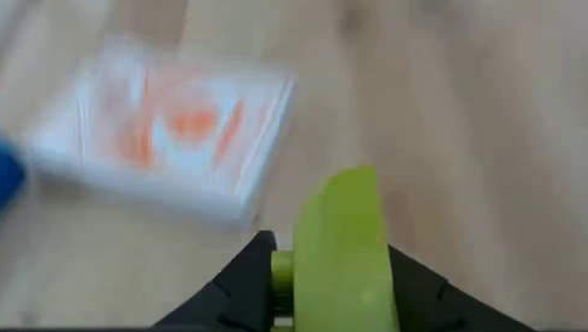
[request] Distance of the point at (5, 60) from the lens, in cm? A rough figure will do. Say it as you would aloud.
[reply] Twenty centimetres.
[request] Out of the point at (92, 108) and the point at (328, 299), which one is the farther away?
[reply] The point at (92, 108).
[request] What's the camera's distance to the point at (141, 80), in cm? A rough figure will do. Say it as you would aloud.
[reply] Seventeen centimetres.
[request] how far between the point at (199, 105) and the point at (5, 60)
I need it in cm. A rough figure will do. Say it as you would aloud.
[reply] Thirteen centimetres.
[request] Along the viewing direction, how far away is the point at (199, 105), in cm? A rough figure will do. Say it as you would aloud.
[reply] Sixteen centimetres.
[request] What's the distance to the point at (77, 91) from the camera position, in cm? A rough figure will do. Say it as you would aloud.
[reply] Sixteen centimetres.
